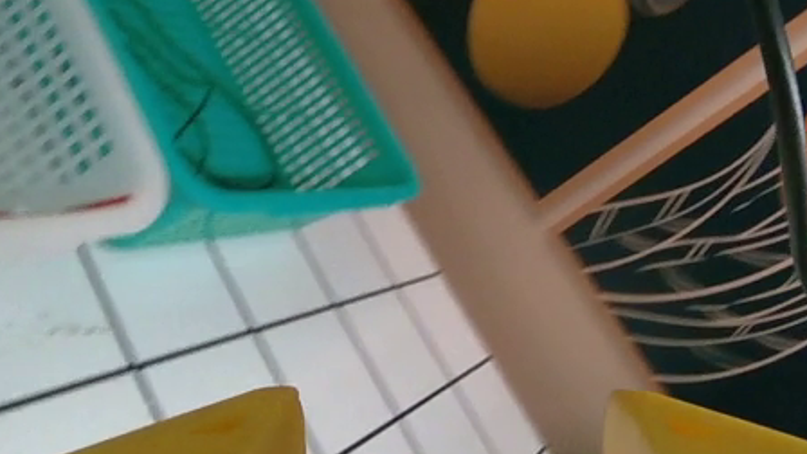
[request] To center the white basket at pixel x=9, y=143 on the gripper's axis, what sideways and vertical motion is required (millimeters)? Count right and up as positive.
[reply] -225, -80
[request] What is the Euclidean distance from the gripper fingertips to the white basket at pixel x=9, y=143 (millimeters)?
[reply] 354
